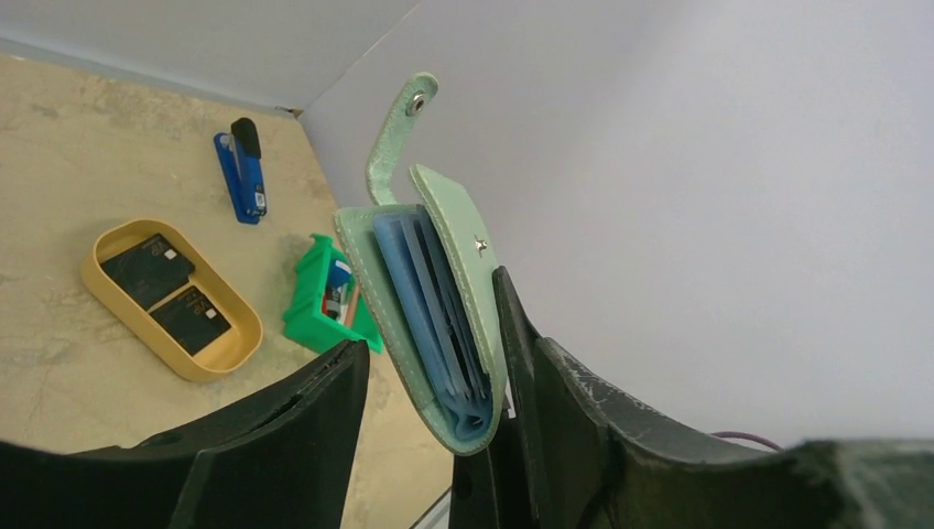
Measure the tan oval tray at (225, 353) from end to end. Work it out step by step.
Actual span ≈ 19.3 cm
Endpoints: (105, 232), (239, 366)
Span in pixels = √((239 - 105)² + (366 - 232)²) = 190 px
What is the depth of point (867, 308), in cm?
56.6
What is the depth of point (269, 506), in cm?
7.6
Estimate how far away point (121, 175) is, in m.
0.55
